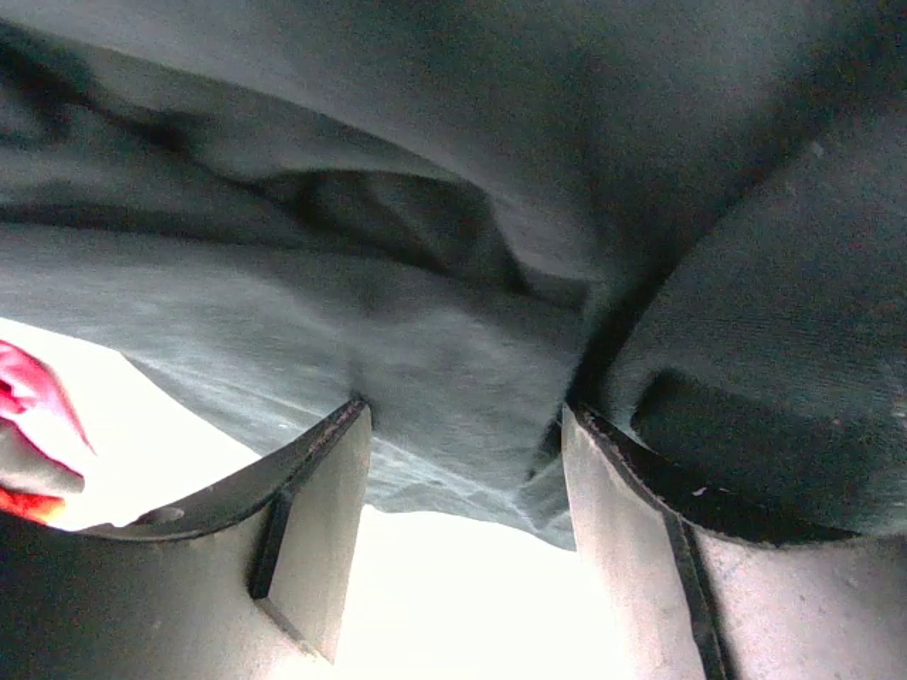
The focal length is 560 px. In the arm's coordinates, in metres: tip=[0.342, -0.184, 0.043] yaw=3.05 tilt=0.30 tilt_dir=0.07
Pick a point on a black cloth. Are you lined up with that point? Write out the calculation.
Black cloth: pixel (425, 326)
Going straight down, the gripper lands at: (464, 410)
Gap right in the picture: about -0.011 m
Gap up in the picture: about 0.025 m
Picture right, in the arm's axes = (cos(yaw), sin(yaw)) = (cos(3.05), sin(3.05)) = (-0.996, 0.091)
Picture up, in the arm's axes = (-sin(yaw), cos(yaw)) = (-0.091, -0.996)
Move = gap right * picture right + gap up * picture up = -0.011 * (-0.996, 0.091) + 0.025 * (-0.091, -0.996) = (0.009, -0.026) m
New position = tip + move = (0.342, -0.184) + (0.009, -0.026) = (0.351, -0.210) m
Length of the move = sqrt(0.009^2 + (-0.026)^2) = 0.028 m
Lined up (within 0.02 m)? 0.028 >= 0.02, so no
